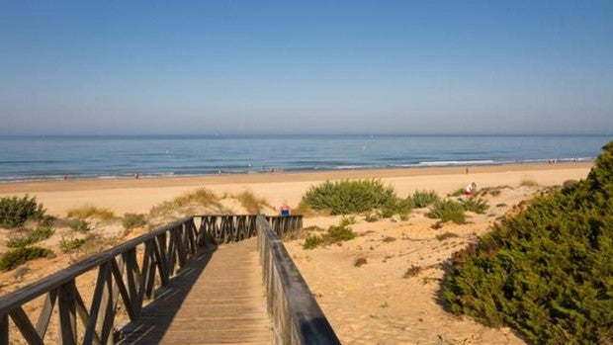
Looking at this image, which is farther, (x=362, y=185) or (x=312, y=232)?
(x=362, y=185)

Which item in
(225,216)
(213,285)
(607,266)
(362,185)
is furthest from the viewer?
(362,185)

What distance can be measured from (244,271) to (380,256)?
4426mm

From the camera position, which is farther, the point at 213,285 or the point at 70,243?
the point at 70,243

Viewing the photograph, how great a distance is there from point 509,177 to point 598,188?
3850 centimetres

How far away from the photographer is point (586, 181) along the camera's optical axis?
6648mm

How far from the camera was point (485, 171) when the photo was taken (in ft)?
164

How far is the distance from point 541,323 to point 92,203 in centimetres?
2763

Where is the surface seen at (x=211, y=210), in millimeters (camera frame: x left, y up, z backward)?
(4018, -1582, -21719)

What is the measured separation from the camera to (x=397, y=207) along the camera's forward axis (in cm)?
2397

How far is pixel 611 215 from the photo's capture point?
18.1ft

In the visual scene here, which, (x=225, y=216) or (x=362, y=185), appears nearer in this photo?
(x=225, y=216)

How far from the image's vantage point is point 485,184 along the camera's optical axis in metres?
37.6

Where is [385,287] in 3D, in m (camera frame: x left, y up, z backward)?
(-1.44, -2.10, -9.46)

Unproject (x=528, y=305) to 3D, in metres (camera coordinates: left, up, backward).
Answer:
(-2.40, -1.44, -5.57)

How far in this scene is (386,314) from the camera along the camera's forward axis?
7.62 m

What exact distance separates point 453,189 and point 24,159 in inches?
2184

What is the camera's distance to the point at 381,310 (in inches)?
311

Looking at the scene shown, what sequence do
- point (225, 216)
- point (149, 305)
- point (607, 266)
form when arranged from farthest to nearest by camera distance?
1. point (225, 216)
2. point (149, 305)
3. point (607, 266)

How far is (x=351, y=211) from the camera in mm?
25406

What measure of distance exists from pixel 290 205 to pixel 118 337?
2391 centimetres

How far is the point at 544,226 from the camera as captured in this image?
6.05 metres

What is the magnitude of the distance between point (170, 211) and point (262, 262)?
1196 centimetres
